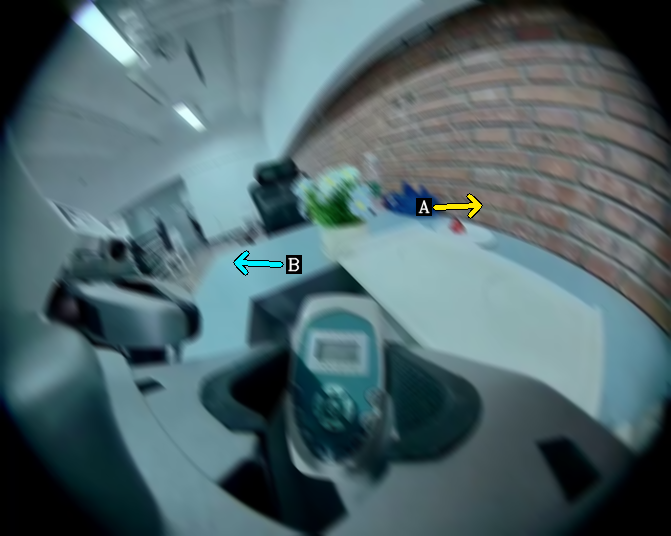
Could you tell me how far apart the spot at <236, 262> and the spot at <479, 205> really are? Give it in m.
0.757
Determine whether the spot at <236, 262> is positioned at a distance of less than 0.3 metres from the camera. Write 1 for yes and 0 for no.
0
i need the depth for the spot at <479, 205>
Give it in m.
0.363
